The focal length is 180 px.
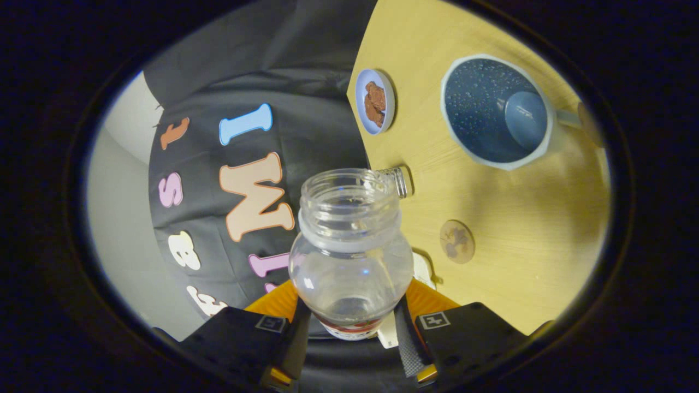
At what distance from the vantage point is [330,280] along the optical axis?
78 mm

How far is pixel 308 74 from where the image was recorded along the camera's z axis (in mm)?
626

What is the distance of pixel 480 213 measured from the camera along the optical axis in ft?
0.631

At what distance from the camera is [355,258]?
7.6 centimetres

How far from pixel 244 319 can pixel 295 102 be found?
83.1 centimetres

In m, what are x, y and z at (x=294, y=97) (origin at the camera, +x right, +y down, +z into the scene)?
(-0.267, -0.533, 0.624)

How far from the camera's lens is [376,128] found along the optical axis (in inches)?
15.30

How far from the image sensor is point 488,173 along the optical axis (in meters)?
0.168

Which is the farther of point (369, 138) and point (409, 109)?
point (369, 138)

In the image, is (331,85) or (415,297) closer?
(415,297)

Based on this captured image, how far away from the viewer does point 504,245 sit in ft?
0.513

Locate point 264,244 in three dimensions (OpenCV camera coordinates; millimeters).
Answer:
(-361, 188, 631)

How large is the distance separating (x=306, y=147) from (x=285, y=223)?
344 mm

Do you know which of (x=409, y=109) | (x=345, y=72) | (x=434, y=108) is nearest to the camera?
(x=434, y=108)

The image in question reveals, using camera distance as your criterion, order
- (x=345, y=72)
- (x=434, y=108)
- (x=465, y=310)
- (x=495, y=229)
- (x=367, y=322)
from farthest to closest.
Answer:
(x=345, y=72), (x=434, y=108), (x=495, y=229), (x=367, y=322), (x=465, y=310)

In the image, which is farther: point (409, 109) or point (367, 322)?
point (409, 109)

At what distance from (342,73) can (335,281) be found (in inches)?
35.46

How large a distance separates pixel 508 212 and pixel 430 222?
0.545ft

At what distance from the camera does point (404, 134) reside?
1.060 feet

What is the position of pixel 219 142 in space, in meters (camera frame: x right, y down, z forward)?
(-0.629, -0.327, 0.606)

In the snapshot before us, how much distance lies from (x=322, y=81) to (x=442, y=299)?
3.017 feet

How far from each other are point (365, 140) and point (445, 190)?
1.164 ft

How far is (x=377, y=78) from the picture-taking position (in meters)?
0.297
